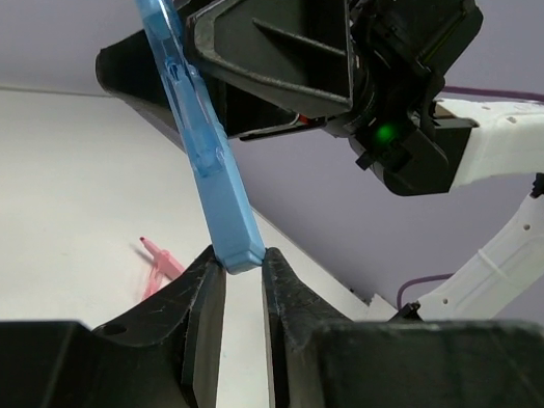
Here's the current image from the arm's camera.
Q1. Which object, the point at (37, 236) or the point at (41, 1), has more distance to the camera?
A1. the point at (41, 1)

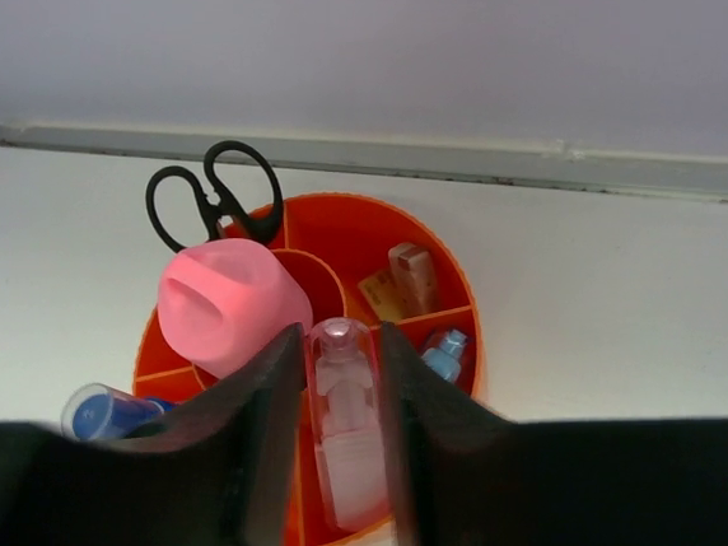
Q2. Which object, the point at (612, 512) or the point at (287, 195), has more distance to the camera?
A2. the point at (287, 195)

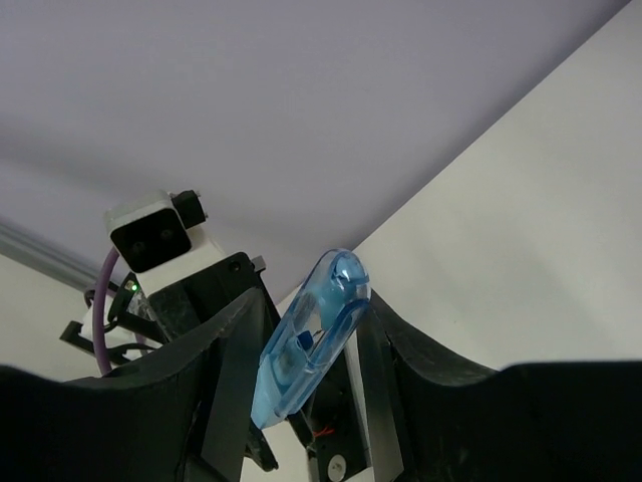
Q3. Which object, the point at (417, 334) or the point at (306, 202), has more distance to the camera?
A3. the point at (306, 202)

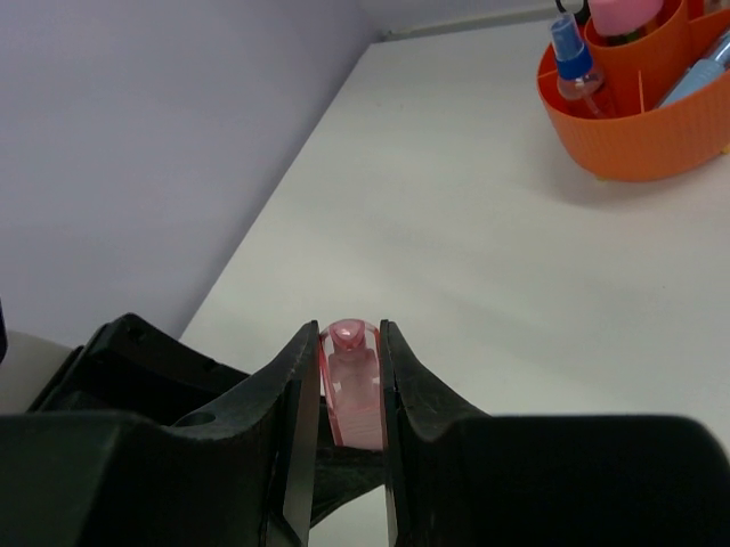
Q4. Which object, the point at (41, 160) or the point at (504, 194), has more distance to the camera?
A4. the point at (41, 160)

